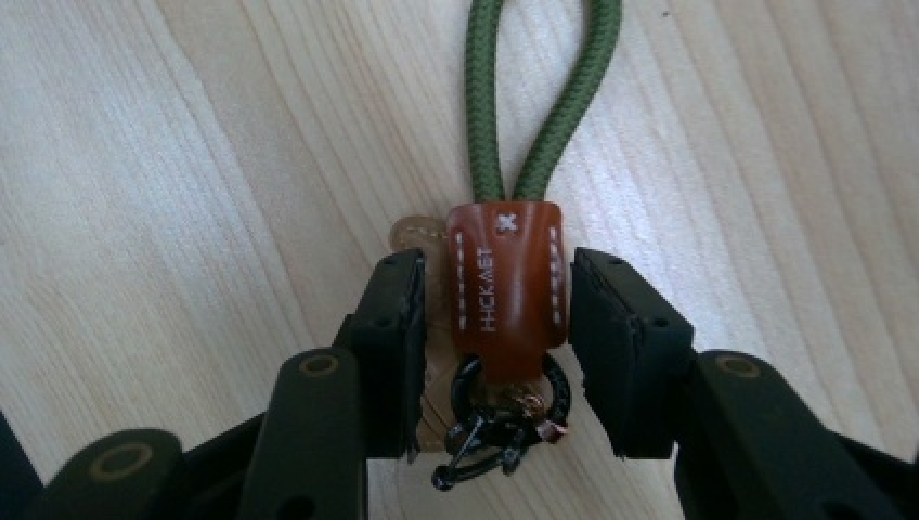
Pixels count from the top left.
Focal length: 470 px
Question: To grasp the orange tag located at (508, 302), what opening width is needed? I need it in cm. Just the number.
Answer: 2.1

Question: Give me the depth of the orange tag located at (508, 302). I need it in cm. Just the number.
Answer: 8.4

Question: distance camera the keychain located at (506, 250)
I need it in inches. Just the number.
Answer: 3.3

